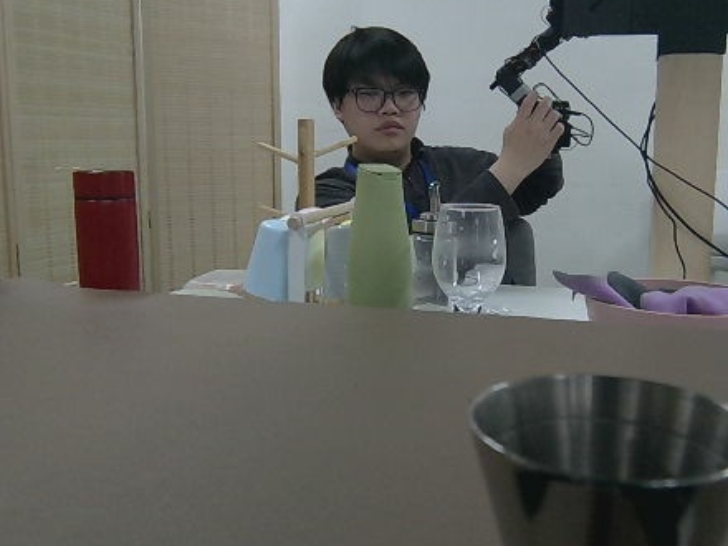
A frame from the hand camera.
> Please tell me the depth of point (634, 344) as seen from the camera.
Maybe 0.594 m.
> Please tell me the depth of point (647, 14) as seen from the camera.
Maybe 1.150 m.
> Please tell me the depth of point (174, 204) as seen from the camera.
Maybe 2.058 m.
